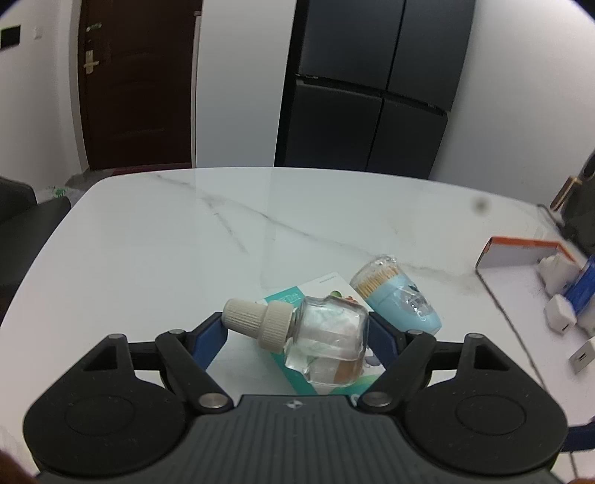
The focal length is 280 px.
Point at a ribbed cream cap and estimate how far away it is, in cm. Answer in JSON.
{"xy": [263, 323], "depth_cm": 12.7}
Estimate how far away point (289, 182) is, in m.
0.38
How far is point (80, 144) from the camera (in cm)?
151.3
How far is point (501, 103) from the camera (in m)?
0.85
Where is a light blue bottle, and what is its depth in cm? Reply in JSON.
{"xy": [387, 289], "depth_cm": 18.9}
